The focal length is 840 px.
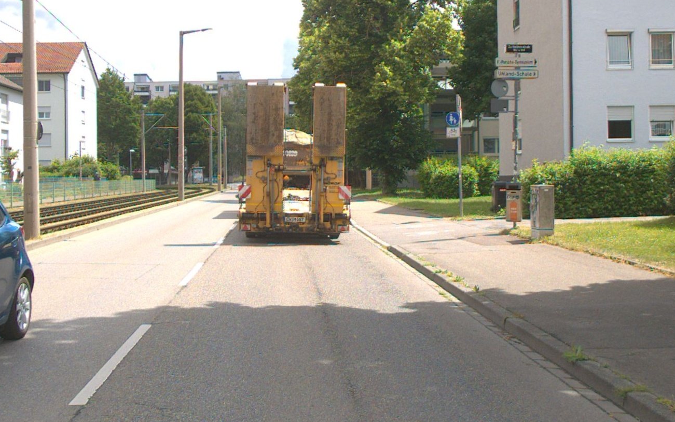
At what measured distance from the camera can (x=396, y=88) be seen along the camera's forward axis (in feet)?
153

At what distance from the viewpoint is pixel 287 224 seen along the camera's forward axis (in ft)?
61.3

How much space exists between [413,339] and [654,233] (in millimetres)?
10347

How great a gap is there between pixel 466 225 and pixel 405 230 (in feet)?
5.83

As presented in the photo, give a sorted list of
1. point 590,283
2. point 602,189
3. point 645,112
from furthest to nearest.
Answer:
point 645,112 → point 602,189 → point 590,283

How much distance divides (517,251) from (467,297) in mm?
4928

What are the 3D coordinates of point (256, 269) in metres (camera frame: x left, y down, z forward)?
(1.34, 0.91, 13.71)

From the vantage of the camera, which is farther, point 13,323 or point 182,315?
point 182,315

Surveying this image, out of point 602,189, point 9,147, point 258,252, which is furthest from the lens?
point 9,147

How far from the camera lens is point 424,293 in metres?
11.3

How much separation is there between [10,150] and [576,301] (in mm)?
63262

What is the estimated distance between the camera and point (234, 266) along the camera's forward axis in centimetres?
1419

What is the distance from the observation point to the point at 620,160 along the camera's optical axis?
26.0 metres

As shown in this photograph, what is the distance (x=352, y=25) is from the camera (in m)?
49.6

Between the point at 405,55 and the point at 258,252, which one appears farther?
the point at 405,55

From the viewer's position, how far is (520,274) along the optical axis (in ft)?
40.1

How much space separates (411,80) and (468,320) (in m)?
40.8

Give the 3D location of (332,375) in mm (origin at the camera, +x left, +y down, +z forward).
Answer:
(42, 1218, 6601)

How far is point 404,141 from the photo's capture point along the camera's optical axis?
50.6 metres

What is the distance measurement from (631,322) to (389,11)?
43785mm

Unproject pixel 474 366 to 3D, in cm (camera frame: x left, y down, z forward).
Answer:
(-111, 120, 695)

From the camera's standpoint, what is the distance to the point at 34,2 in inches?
740

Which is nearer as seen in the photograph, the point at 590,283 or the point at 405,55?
the point at 590,283
